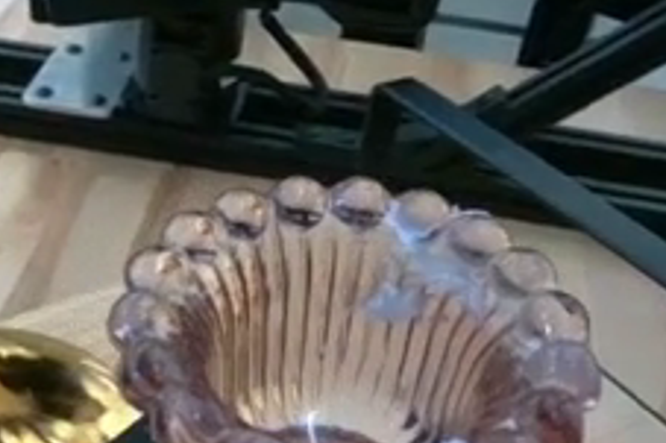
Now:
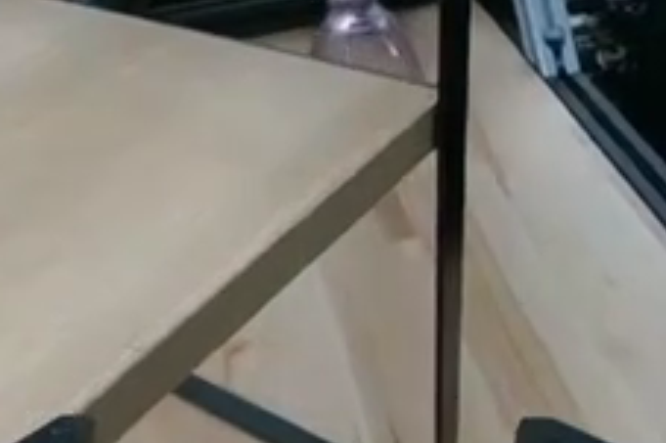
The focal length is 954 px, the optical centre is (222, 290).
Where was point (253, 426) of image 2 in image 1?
out of view
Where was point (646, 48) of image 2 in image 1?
out of view
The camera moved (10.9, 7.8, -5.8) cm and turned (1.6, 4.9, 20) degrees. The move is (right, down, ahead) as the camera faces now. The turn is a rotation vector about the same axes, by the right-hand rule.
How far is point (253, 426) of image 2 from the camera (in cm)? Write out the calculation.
Same point in image 1: out of view, so can't triangulate
Depth by eye ≈ 32.9 cm
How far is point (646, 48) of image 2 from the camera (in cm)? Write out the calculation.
Same point in image 1: out of view, so can't triangulate
Depth by eye ≈ 59.5 cm
